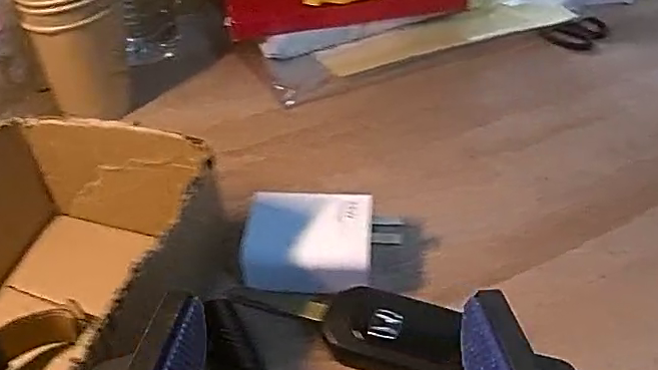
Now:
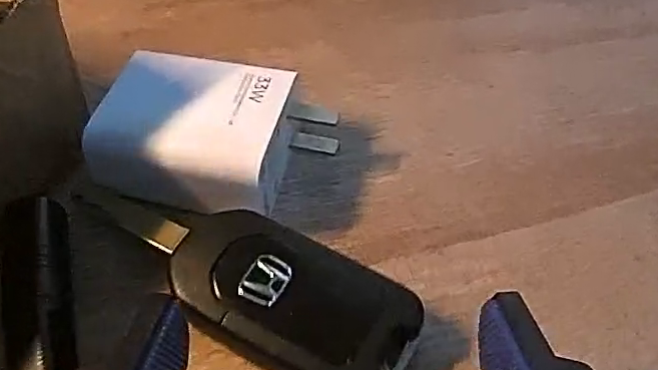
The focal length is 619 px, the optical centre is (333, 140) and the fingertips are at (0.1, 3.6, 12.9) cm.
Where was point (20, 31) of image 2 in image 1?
[202, 193]
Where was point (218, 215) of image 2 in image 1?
[343, 292]
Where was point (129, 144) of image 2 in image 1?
[275, 258]
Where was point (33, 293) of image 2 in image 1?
[237, 365]
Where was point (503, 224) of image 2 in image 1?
[514, 270]
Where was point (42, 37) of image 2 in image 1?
[211, 195]
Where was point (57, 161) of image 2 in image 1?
[210, 273]
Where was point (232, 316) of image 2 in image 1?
[371, 348]
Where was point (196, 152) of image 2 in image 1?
[323, 257]
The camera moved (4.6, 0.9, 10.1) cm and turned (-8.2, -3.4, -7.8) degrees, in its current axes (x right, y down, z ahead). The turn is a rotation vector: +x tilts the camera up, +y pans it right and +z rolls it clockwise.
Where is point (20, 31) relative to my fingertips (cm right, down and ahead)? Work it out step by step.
Same point in image 1: (202, 193)
Lens distortion: too large to triangulate
Depth by eye ≈ 14.8 cm
Right of the camera ≈ -8.3 cm
Down from the camera ≈ -2.9 cm
Offset = (right, down, depth) − fingertips = (-8.3, -2.9, 14.8) − (0.1, 3.6, 12.9) = (-8.4, -6.5, 1.9) cm
Between the fingers? no
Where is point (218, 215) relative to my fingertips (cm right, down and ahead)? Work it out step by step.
Same point in image 1: (343, 292)
Lens distortion: small
Corrected for the turn = (343, 292) rotated by (8.2, 3.4, 7.8) degrees = (365, 203)
Parallax in x = 365 − 218 = 147 px
Pixels from centre = 365 − 333 = 32 px
Depth = (focal length × move right − pixels from centre × move ahead) ÷ parallax = (619 × 4.6 − 32 × 10.1) ÷ 147 = (2847.4 − 323.2) ÷ 147 = 2524.2 ÷ 147 = 17.2 cm
Right of the camera = (x − centre x) × depth ÷ focal length = (218 − 333) × 17.2 ÷ 619 = -3.2 cm
Down from the camera = (y − centre y) × depth ÷ focal length = (215 − 140) × 17.2 ÷ 619 = 2.1 cm
Offset = (right, down, depth) − fingertips = (-3.2, 2.1, 17.2) − (0.1, 3.6, 12.9) = (-3.3, -1.5, 4.3) cm
Between the fingers? no
